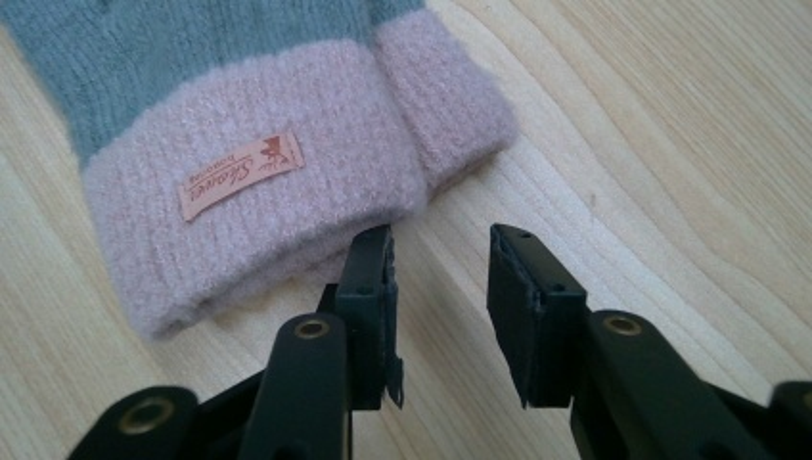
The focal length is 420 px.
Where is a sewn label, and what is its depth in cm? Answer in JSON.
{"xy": [238, 175], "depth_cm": 10.4}
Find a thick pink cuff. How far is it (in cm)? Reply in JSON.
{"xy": [259, 221], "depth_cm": 10.1}
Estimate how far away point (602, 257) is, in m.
0.131
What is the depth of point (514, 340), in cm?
8.3
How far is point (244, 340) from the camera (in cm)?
12.1
